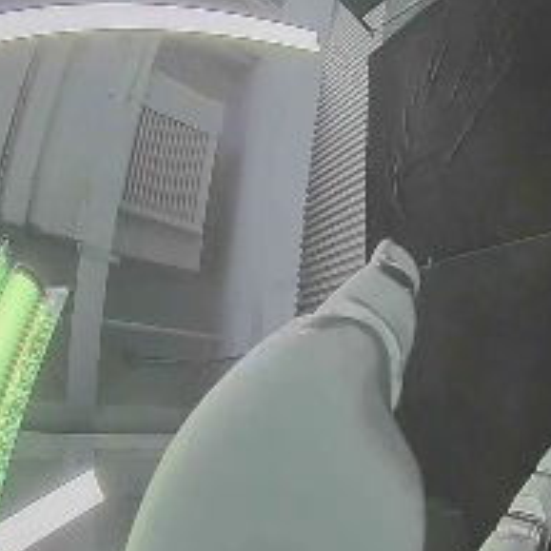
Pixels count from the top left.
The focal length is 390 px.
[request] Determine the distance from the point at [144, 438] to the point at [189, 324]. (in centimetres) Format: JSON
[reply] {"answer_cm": 47}
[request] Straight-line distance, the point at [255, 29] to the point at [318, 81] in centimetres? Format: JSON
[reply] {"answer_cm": 33}
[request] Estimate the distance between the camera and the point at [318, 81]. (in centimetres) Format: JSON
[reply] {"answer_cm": 171}
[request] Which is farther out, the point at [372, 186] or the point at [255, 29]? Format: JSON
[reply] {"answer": "point at [255, 29]"}
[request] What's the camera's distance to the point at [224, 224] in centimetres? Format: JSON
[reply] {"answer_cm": 203}
